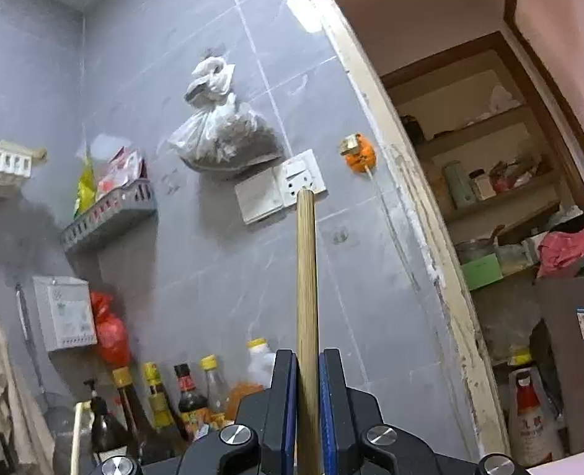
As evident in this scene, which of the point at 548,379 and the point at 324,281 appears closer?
the point at 324,281

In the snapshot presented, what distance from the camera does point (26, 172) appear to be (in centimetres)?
66.5

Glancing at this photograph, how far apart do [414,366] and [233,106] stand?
1.877 ft

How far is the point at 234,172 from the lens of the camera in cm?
71.7

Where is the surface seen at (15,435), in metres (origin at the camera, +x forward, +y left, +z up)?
(0.483, 0.505, -0.346)

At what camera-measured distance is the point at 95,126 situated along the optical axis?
0.993 m

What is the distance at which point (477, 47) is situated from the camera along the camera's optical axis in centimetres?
172.7

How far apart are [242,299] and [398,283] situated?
30.2cm

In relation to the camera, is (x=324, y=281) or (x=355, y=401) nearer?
(x=355, y=401)

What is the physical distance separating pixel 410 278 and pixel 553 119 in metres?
1.585

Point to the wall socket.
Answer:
[302, 180]

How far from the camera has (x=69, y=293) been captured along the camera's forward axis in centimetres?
72.1

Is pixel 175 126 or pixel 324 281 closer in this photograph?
pixel 324 281

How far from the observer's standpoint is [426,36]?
1.841 meters

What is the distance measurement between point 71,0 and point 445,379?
5.498ft

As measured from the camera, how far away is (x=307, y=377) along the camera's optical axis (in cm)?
11.0

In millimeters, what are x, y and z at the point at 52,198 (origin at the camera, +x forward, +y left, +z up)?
(844, 619, 111)

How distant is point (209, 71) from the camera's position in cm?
73.8

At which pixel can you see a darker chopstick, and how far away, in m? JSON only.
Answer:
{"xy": [307, 345], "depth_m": 0.121}
